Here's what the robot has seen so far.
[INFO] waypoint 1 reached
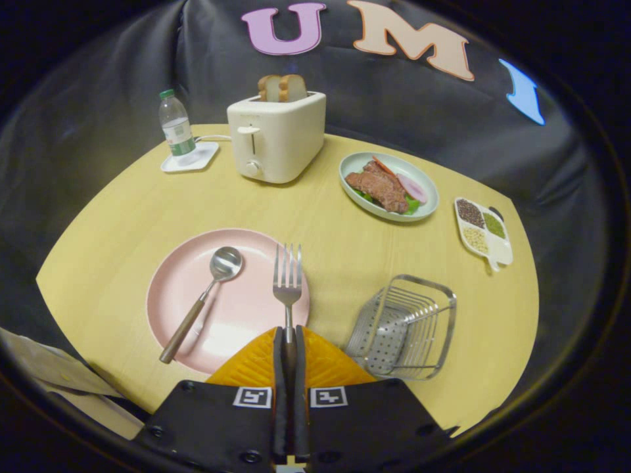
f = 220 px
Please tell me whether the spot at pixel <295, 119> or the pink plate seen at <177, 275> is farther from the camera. The spot at pixel <295, 119>
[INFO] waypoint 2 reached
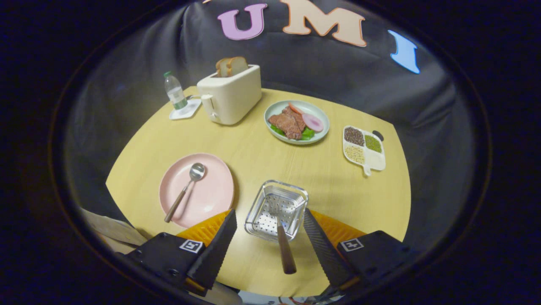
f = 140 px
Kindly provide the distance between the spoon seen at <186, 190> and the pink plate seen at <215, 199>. 3.1 inches
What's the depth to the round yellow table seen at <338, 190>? 12.0 inches
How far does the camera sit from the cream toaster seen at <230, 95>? 12.8 inches
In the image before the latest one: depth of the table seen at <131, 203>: 13.6 inches
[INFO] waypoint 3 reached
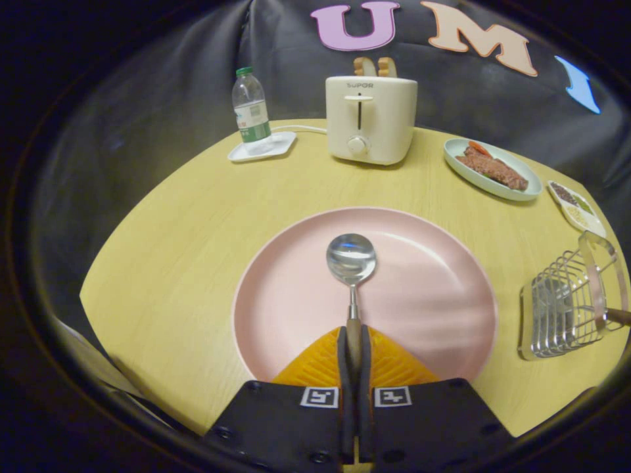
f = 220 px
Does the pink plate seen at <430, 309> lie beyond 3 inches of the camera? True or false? True
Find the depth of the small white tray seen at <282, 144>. 16.8 inches
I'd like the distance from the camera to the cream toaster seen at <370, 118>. 9.8 inches
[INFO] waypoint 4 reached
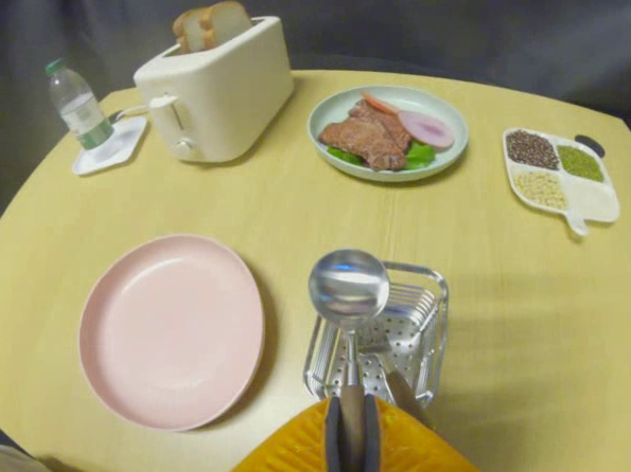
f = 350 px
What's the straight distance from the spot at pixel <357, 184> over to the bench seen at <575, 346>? 12.2 inches
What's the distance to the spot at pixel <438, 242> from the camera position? 13.2 inches
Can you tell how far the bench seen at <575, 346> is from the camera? 9.6 inches
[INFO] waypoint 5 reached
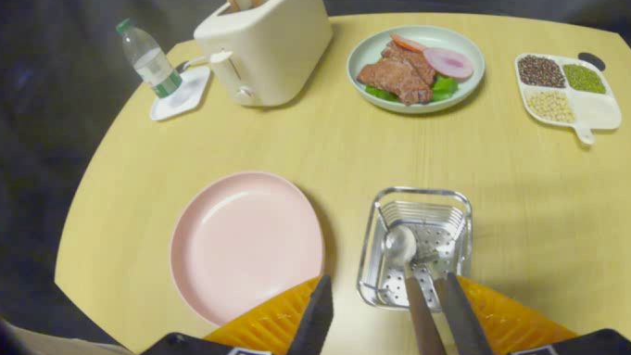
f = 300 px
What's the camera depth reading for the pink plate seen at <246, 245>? 13.8 inches
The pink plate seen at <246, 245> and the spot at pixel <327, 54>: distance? 15.3 inches
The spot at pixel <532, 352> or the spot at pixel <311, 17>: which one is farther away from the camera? The spot at pixel <311, 17>
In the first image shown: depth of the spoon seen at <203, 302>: 8.5 inches
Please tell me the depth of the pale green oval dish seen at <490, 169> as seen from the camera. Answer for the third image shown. 9.2 inches
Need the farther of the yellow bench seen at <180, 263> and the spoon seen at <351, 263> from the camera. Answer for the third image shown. The yellow bench
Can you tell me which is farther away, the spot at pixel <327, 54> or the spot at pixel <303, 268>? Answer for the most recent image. The spot at pixel <327, 54>
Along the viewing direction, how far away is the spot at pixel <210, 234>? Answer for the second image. 3.3 inches
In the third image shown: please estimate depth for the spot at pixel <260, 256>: 7.2 inches
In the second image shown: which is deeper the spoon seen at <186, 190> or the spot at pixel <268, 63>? The spot at pixel <268, 63>
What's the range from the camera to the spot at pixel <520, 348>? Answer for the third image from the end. 3.9 inches
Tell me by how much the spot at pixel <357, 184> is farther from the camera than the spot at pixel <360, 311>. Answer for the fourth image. 8.7 inches
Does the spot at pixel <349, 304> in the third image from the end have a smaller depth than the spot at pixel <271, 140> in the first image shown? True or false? True
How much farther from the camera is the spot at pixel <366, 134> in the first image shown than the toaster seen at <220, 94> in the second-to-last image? 10.1 inches
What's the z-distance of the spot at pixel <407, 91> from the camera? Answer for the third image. 8.3 inches
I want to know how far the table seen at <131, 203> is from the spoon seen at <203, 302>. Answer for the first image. 13.8 inches
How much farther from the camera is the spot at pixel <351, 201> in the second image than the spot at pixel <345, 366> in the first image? 7.9 inches
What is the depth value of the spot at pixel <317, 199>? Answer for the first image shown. 14.9 inches
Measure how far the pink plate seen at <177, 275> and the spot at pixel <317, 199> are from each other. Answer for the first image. 10.6 inches
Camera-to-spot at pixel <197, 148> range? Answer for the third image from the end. 26.8 inches
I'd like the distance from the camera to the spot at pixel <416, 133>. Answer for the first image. 21.2 inches
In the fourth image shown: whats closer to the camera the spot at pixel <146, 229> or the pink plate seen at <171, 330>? The pink plate seen at <171, 330>
